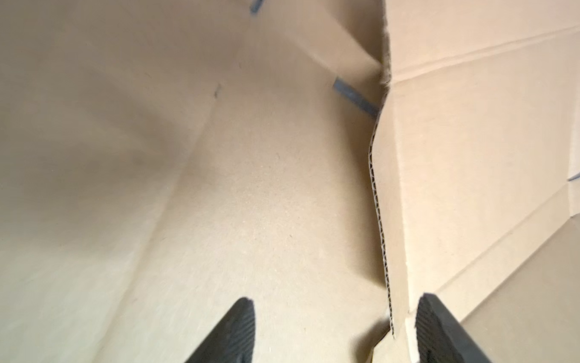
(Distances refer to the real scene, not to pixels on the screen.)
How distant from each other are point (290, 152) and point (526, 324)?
29.0 centimetres

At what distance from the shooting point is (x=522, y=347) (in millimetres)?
250

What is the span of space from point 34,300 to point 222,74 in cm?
10.4

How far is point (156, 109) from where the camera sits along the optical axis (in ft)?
0.41

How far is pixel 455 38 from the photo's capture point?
16.2 centimetres

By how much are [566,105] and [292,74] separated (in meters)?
0.30

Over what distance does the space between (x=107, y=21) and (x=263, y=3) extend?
61 millimetres

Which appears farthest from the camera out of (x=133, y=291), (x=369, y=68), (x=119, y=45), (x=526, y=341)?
(x=526, y=341)

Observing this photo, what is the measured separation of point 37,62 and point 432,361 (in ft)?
0.48

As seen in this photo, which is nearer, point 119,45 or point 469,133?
point 119,45

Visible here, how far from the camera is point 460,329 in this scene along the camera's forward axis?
0.07m

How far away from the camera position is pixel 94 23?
4.36 inches

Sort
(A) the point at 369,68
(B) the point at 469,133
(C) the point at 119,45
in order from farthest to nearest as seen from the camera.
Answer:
(B) the point at 469,133, (A) the point at 369,68, (C) the point at 119,45

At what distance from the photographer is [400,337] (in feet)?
0.71

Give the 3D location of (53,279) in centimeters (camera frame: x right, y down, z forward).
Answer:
(-8.5, 3.2, 12.5)

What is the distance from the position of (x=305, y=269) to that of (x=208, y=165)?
0.08 metres

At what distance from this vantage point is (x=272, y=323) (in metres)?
0.17

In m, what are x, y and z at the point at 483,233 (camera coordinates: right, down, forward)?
(0.168, 0.042, 0.230)

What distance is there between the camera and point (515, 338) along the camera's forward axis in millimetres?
251

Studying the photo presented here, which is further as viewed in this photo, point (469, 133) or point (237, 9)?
point (469, 133)

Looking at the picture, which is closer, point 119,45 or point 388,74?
point 119,45

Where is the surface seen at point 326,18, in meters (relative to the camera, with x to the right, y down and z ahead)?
(0.020, -0.081, 0.144)

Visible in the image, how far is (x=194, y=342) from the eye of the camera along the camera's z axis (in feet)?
0.51
